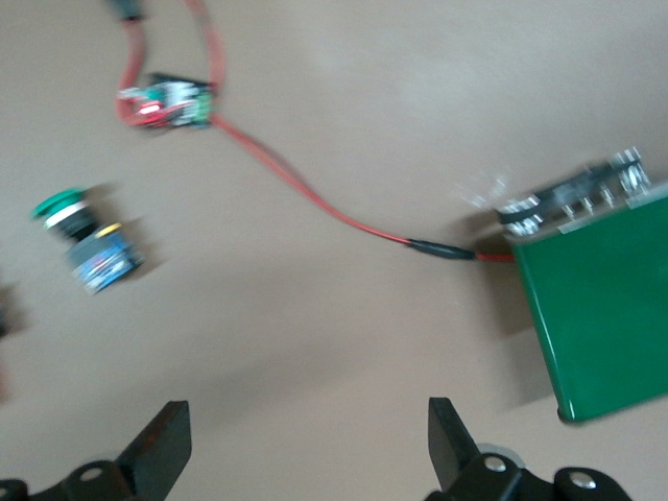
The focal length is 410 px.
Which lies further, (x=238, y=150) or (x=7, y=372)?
(x=7, y=372)

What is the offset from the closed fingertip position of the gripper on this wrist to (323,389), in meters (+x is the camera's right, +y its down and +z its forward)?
(-0.003, 0.060, 0.203)

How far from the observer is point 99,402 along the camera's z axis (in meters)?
0.363

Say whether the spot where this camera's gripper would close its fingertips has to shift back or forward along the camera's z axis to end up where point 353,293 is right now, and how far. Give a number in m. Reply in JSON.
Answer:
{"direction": "forward", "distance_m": 0.188}

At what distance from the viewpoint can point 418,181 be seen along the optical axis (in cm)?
33.8

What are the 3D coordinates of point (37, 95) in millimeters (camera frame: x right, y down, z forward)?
(-237, -126, 316)

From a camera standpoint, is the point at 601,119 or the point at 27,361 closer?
the point at 601,119

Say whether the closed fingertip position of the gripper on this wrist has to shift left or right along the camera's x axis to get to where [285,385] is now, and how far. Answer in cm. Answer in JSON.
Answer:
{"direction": "left", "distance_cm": 3.7}

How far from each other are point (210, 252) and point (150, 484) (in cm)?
24.2

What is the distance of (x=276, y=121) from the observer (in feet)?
1.069

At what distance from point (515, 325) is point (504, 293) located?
0.032m

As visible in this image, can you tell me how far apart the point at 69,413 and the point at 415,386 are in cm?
31.6

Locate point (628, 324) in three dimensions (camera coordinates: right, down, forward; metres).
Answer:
(0.211, 0.050, 0.290)

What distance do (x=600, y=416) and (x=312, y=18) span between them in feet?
1.238

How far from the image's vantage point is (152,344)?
355mm

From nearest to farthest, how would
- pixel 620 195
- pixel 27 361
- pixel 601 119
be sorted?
pixel 620 195, pixel 601 119, pixel 27 361

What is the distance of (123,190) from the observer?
0.332 meters

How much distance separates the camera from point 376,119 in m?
0.328

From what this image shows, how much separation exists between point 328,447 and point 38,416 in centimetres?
26.5

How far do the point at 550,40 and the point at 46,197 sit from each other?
0.430m

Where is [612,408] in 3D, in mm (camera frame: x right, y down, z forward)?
(207, 115, 301)

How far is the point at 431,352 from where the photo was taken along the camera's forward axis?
1.196 ft

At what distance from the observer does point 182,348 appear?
0.357m

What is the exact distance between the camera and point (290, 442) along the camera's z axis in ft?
1.233

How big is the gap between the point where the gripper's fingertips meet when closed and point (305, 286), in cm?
19.0

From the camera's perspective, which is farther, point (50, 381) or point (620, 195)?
point (50, 381)

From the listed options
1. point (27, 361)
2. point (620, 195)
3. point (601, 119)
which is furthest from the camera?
point (27, 361)
